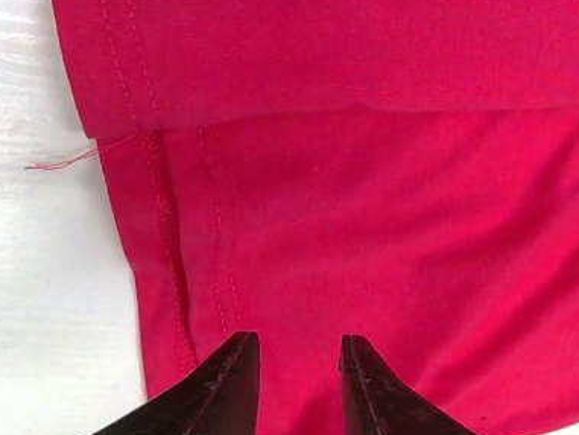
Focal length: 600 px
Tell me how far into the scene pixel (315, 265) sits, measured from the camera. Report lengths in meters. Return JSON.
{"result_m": 0.221}
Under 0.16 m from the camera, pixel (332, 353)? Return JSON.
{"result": false}
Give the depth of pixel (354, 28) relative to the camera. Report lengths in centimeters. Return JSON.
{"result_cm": 18.7}
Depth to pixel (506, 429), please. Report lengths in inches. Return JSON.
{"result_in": 11.3}
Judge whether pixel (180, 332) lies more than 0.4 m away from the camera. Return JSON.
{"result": false}
